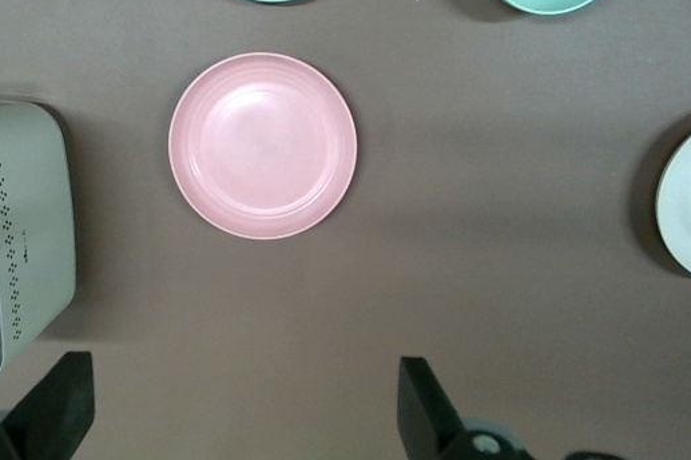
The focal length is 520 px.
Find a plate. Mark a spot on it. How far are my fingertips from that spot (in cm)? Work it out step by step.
Where the fingertips would meet: pixel (246, 385), depth ~ 16.4 cm
Plate: pixel (262, 135), depth ~ 56.3 cm
Ahead = object depth - fingertip depth = 56.3 - 16.4 = 39.9 cm
Right of the fingertips ~ -0.8 cm
Down from the fingertips ~ -12.0 cm
Straight-line distance = sqrt(ahead**2 + right**2 + down**2) = sqrt(39.9**2 + (-0.8)**2 + (-12.0)**2) = 41.7 cm
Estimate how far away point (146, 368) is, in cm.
63.1
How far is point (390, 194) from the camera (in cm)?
56.9
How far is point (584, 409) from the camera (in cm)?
61.1
